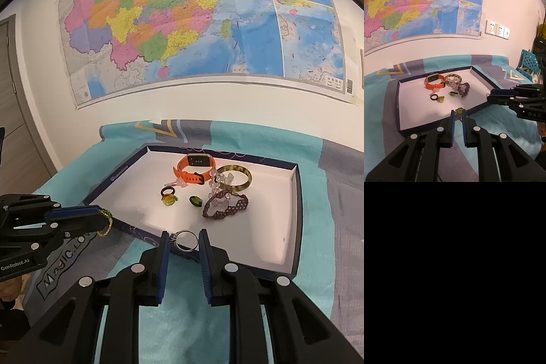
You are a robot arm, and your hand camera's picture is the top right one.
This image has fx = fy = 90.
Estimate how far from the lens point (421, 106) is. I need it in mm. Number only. 215
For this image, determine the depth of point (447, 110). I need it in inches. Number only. 8.4
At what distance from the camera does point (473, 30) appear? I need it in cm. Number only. 35.8
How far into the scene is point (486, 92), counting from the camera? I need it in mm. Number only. 278
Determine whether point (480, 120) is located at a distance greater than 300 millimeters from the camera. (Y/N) N
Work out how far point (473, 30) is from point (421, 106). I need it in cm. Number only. 42.1
